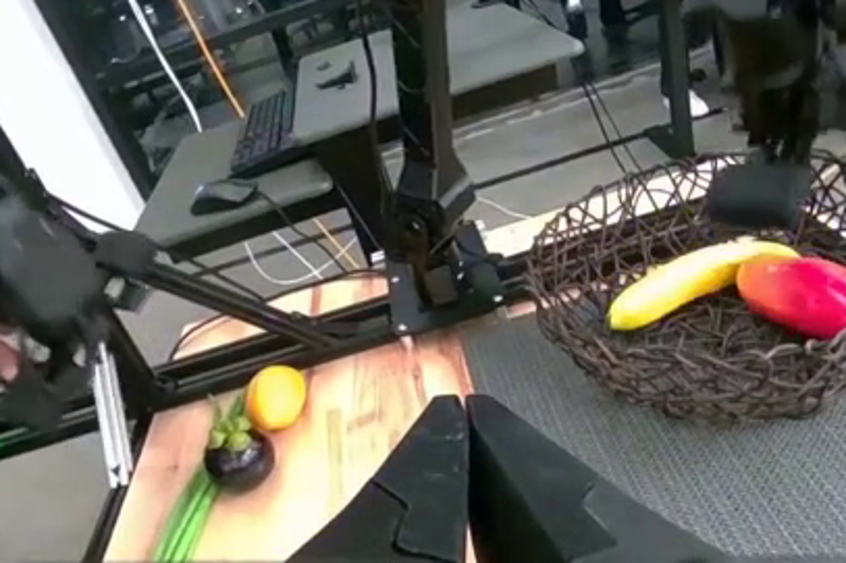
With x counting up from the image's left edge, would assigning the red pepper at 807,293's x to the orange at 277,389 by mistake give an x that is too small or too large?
too large

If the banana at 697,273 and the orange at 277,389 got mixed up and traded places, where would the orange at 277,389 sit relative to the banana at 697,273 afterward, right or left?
right

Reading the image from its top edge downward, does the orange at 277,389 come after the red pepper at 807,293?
yes

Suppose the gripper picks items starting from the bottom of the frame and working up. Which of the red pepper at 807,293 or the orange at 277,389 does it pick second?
the red pepper

